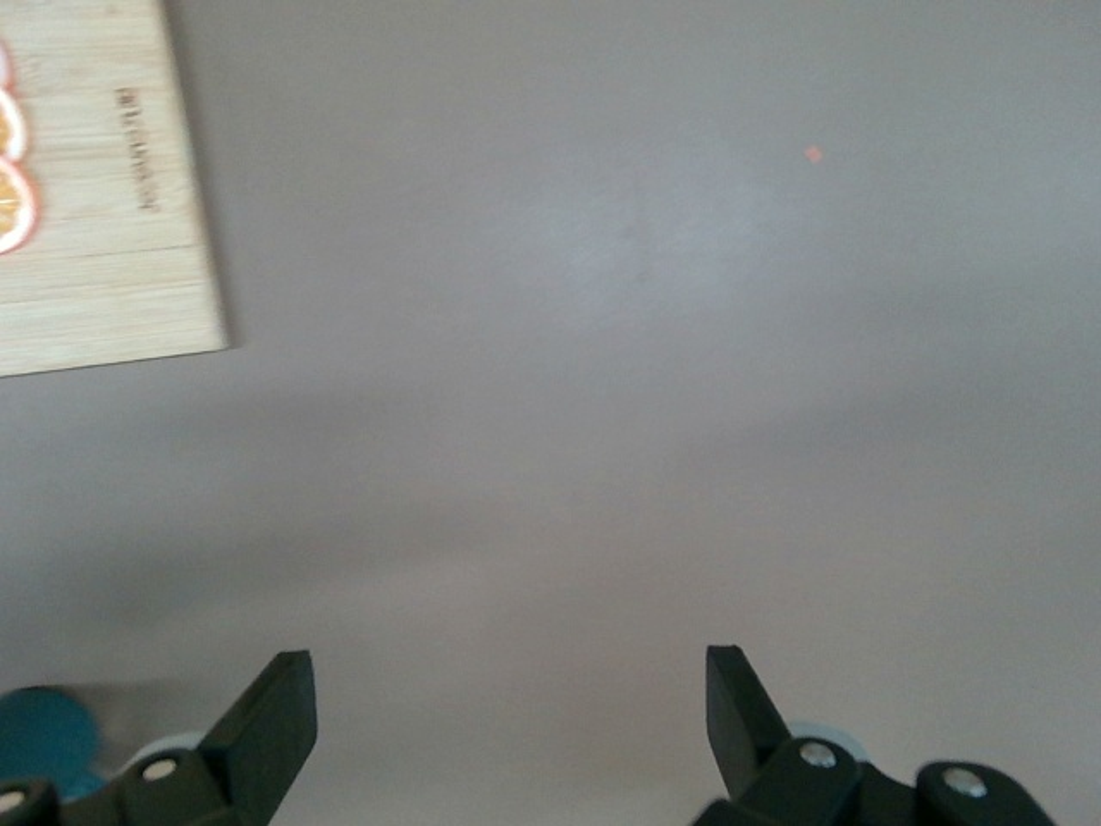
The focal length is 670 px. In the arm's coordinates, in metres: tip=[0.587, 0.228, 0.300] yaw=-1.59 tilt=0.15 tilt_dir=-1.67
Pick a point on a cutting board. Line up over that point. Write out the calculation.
Cutting board: at (112, 283)
Spot straight below the gripper: (468, 448)
Error right in the image ≈ -0.209 m
Error up in the image ≈ 0.112 m
Image right, in the arm's axes = (cos(yaw), sin(yaw)) = (cos(-1.59), sin(-1.59)) = (-0.019, -1.000)
Image up, in the arm's axes = (-sin(yaw), cos(yaw)) = (1.000, -0.019)
Move = error right × image right + error up × image up = -0.209 × (-0.019, -1.000) + 0.112 × (1.000, -0.019) = (0.116, 0.207) m
Goal = tip + move = (0.587, 0.228) + (0.116, 0.207) = (0.703, 0.435) m
Distance to move = √(0.116² + 0.207²) = 0.237 m
Lined up before moving (within 0.02 m)? 0.237 ≥ 0.02, so no
